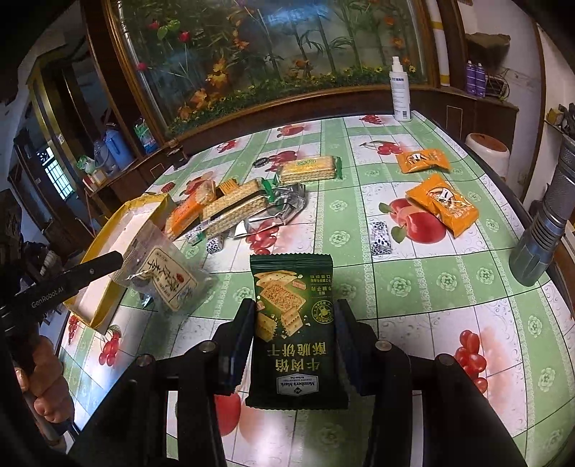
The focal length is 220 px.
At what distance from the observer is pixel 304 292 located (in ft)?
0.407

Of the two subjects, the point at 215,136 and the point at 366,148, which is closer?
the point at 366,148

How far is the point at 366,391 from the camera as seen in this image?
0.206 feet

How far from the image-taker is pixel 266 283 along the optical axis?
12.6 cm

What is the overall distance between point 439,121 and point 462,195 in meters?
1.184

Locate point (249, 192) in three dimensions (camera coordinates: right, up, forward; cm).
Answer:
(-5.5, 6.9, 26.8)

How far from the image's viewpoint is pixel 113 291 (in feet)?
0.835

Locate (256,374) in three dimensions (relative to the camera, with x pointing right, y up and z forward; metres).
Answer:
(-0.019, -0.065, 0.099)

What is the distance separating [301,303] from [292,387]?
0.154 ft

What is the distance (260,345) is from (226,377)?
0.140ft

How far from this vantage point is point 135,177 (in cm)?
125.4

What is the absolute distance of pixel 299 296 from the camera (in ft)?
0.402

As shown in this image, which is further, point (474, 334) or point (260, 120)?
point (260, 120)

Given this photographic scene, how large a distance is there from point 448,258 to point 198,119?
4.887 feet

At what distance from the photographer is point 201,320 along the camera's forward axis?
0.212 m

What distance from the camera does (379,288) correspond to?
0.187 metres

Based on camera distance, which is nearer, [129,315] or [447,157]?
[129,315]
